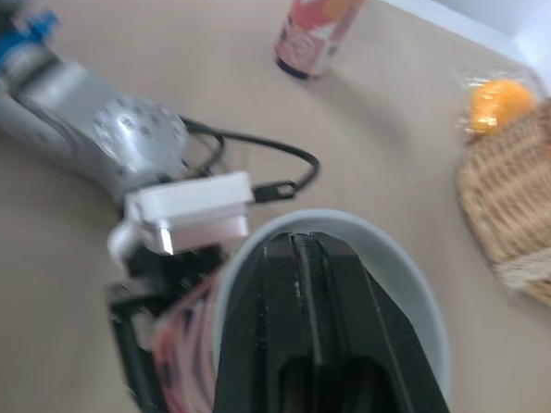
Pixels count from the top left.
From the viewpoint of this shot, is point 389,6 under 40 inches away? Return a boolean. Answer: True
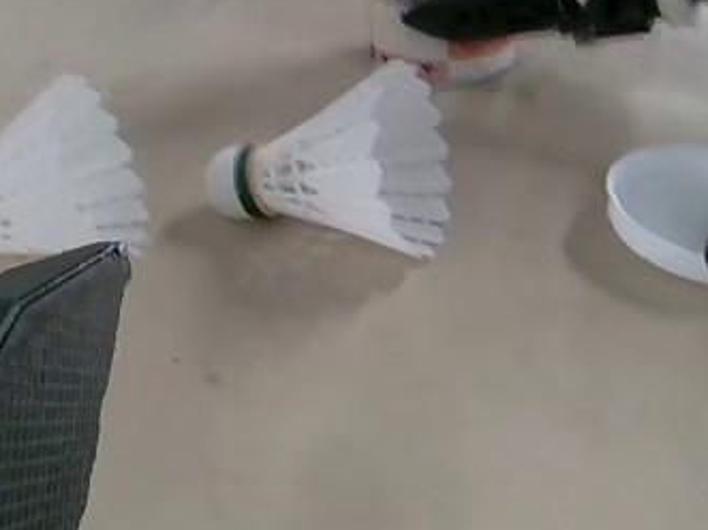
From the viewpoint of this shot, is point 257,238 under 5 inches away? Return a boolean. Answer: False
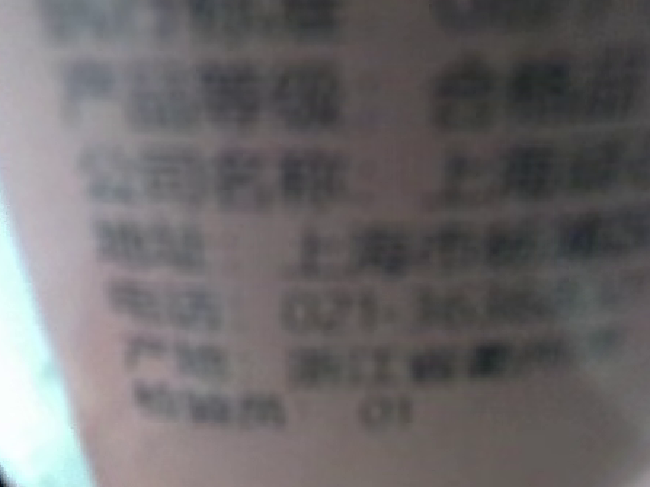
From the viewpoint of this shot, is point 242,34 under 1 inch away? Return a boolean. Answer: False
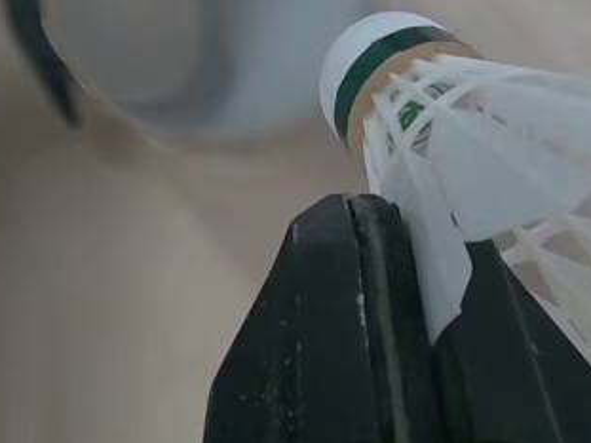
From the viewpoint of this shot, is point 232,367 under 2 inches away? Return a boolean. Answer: False
